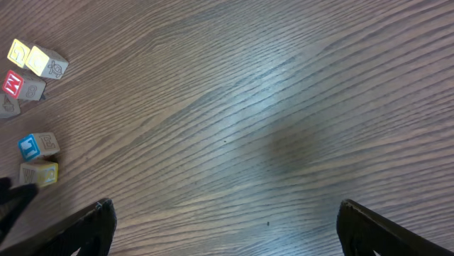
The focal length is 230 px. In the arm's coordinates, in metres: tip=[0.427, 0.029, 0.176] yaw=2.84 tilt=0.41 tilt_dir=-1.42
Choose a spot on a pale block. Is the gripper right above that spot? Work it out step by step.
Pale block: pixel (46, 63)
Where the gripper would land: (254, 147)
Gap right in the picture ~ -0.271 m
Gap up in the picture ~ 0.105 m
Picture right, in the arm's axes = (cos(yaw), sin(yaw)) = (cos(2.84), sin(2.84)) = (-0.955, 0.297)
Picture up, in the arm's axes = (-sin(yaw), cos(yaw)) = (-0.297, -0.955)
Move = gap right * picture right + gap up * picture up = -0.271 * (-0.955, 0.297) + 0.105 * (-0.297, -0.955) = (0.228, -0.181) m
Target = tip + move = (0.427, 0.029) + (0.228, -0.181) = (0.655, -0.152) m
Length of the move = sqrt(0.228**2 + (-0.181)**2) = 0.291 m
Lined up (within 0.02 m)? 0.291 >= 0.02, so no
